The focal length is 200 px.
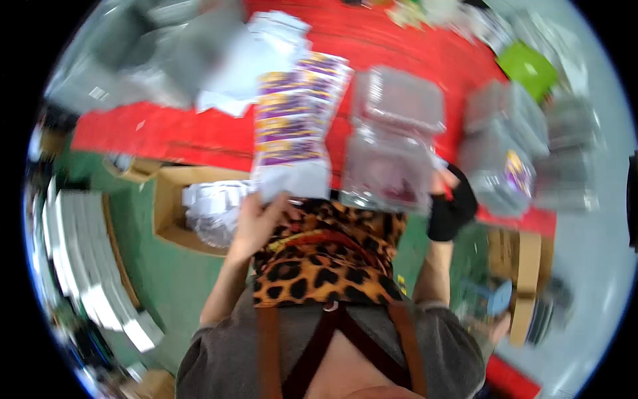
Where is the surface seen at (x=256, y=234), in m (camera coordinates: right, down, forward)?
(-0.116, 0.049, 0.293)

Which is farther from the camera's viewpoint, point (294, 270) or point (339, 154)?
point (339, 154)

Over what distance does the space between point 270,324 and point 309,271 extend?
0.106m

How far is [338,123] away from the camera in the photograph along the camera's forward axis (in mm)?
424

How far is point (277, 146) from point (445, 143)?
1.372 ft

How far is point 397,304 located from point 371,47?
1.927ft

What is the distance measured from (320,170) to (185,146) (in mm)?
333

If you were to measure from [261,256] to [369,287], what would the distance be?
347 mm

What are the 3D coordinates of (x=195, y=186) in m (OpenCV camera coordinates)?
(-0.910, -0.099, 1.120)

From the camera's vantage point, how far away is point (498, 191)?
0.338 metres

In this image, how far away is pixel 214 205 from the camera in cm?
118.7

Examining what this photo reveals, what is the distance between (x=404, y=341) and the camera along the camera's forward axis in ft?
0.581

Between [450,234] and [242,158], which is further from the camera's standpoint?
[242,158]

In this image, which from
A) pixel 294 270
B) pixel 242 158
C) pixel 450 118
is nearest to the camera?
pixel 294 270

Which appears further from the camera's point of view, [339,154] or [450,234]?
[339,154]

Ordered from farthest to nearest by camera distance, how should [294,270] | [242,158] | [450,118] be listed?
[450,118] > [242,158] > [294,270]

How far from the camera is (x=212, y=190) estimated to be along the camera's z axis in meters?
1.147

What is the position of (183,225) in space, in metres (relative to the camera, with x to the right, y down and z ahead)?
(-1.087, 0.171, 1.183)

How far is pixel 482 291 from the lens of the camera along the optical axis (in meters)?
1.581

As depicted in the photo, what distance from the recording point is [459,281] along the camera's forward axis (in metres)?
1.604

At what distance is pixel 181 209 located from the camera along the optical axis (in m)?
1.144

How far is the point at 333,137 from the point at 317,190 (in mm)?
152

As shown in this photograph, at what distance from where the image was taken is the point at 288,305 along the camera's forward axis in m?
0.217
